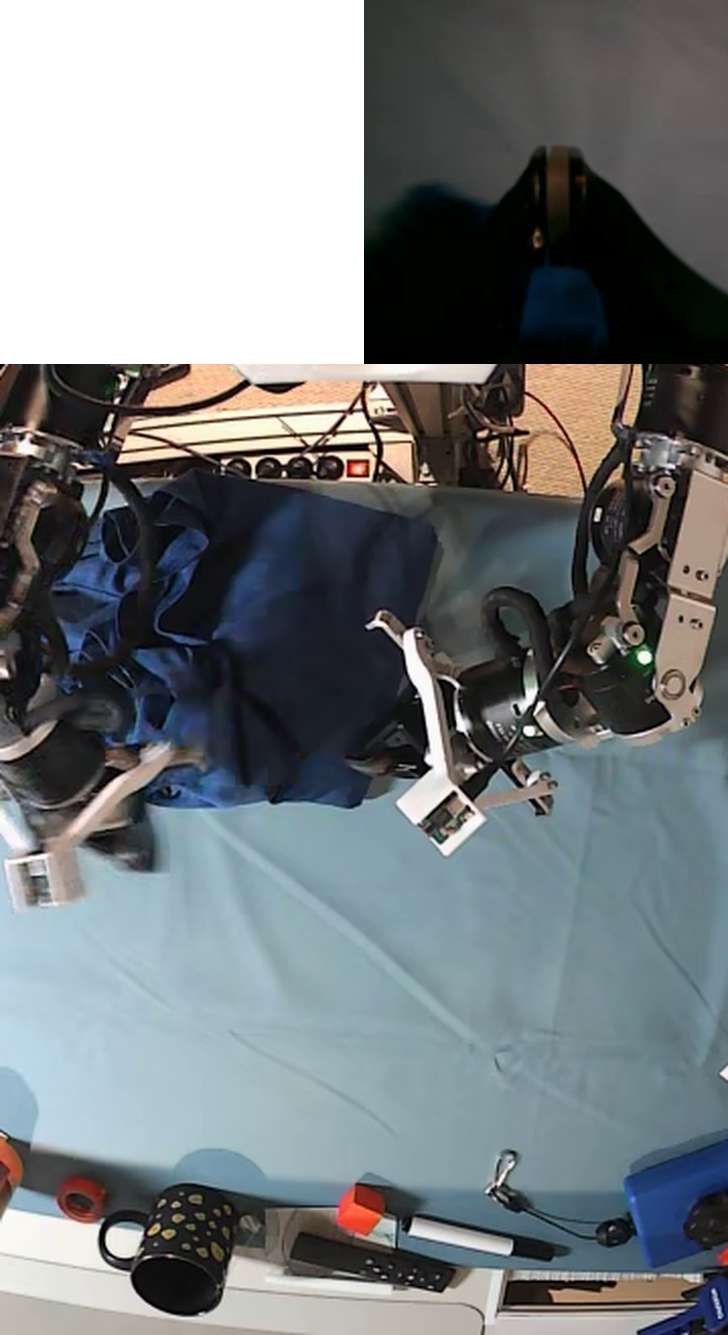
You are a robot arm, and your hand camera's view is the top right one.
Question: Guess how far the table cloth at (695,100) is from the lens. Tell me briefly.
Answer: The distance from the camera to the table cloth at (695,100) is 199 mm.

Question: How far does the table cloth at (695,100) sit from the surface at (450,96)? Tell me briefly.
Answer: Going straight from the surface at (450,96) to the table cloth at (695,100) covers 201 mm.

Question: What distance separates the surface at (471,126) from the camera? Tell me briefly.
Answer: The depth of the surface at (471,126) is 237 mm.

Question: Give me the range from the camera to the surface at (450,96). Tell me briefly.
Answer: The surface at (450,96) is at a depth of 248 mm.

